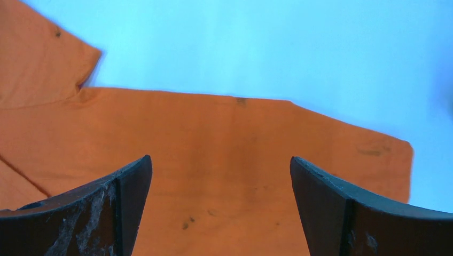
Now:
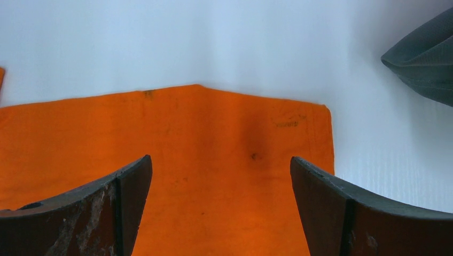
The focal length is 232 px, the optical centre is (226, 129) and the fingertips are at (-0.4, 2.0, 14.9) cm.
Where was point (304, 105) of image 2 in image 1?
[388, 138]
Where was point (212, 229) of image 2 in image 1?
[285, 241]
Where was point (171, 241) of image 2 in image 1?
[242, 247]
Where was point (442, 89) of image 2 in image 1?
out of view
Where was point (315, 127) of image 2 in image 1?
[397, 160]
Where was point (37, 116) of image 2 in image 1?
[126, 101]
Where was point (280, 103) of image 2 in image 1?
[366, 132]
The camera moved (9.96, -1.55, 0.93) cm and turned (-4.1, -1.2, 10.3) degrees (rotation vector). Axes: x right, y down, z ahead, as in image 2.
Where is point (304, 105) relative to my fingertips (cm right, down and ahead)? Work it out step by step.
In image 1: (388, 138)
Lens distortion: small
With the camera's turn undone = (388, 138) rotated by (4.1, 1.2, -10.3) degrees = (394, 91)
Parallax in x = 394 - 304 = 90 px
Pixels from centre = 394 - 226 = 168 px
Depth = (focal length · move right - pixels from centre · move ahead) / parallax = (232 · 9.96 - 168 · 0.93) / 90 = (2310.72 - 156.24) / 90 = 2154.48 / 90 = 23.9 cm
Right of the camera = (x - centre x) · depth / focal length = (304 - 226) · 23.9 / 232 = 8.0 cm
Down from the camera = (y - centre y) · depth / focal length = (105 - 129) · 23.9 / 232 = -2.5 cm
Offset = (right, down, depth) - fingertips = (8.0, -2.5, 23.9) - (-0.4, 2.0, 14.9) = (8.4, -4.5, 9.0) cm
If I closed now, would that point be between the fingertips? no
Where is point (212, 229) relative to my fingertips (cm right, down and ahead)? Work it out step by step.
In image 1: (285, 241)
Lens distortion: small
With the camera's turn undone = (285, 241) rotated by (4.1, 1.2, -10.3) degrees = (306, 210)
Parallax in x = 306 - 212 = 94 px
Pixels from centre = 306 - 226 = 80 px
Depth = (focal length · move right - pixels from centre · move ahead) / parallax = (232 · 9.96 - 80 · 0.93) / 94 = (2310.72 - 74.4) / 94 = 2236.32 / 94 = 23.8 cm
Right of the camera = (x - centre x) · depth / focal length = (212 - 226) · 23.8 / 232 = -1.4 cm
Down from the camera = (y - centre y) · depth / focal length = (229 - 129) · 23.8 / 232 = 10.3 cm
Offset = (right, down, depth) - fingertips = (-1.4, 10.3, 23.8) - (-0.4, 2.0, 14.9) = (-1.0, 8.3, 8.9) cm
If I closed now, would that point be between the fingertips? no
